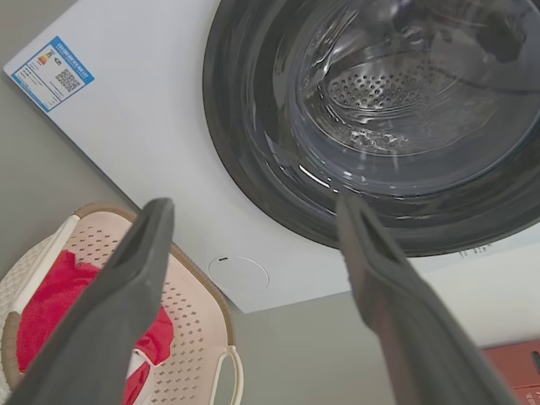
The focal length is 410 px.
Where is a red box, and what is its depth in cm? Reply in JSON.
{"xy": [527, 362], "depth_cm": 140.2}
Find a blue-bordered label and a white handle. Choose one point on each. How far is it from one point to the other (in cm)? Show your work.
Blue-bordered label: at (51, 75), depth ≈ 57.0 cm
White handle: at (230, 354), depth ≈ 55.9 cm
Offset across the image ≈ 45.5 cm
Depth offset = 57.0 − 55.9 = 1.1 cm
Distance = √(offset across the image² + depth offset²) = √(45.5² + 1.1²) = 45.5 cm
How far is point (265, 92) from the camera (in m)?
0.511
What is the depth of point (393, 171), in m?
0.581
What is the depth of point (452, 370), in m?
0.060
